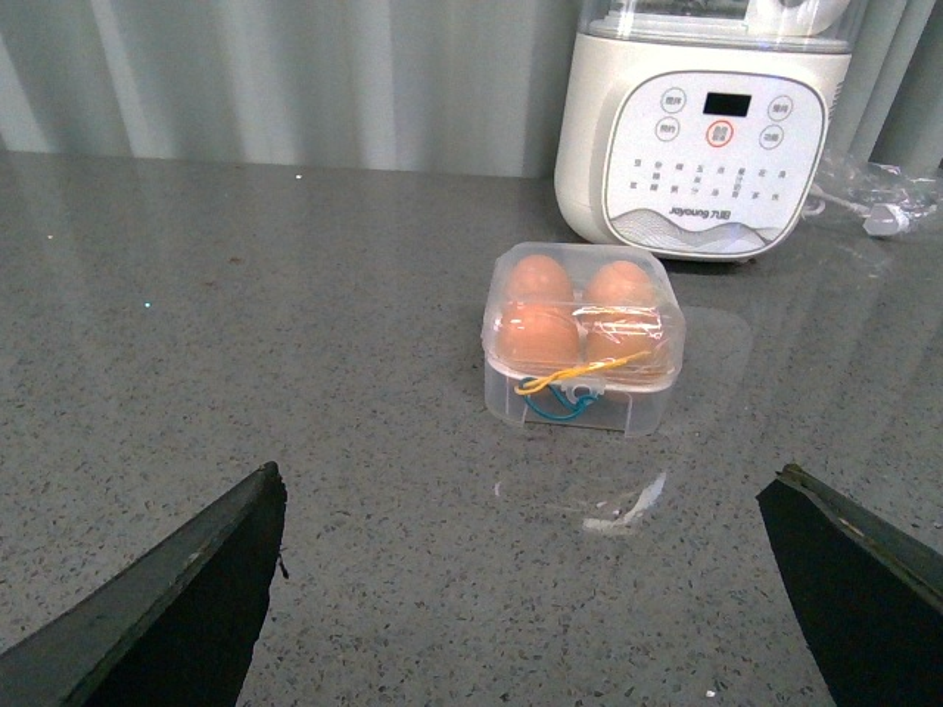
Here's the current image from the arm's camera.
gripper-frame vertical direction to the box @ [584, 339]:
Down.
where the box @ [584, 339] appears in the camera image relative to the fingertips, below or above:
Above.
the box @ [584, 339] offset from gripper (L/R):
Right: 4.6 cm.
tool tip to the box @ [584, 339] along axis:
17.5 cm.
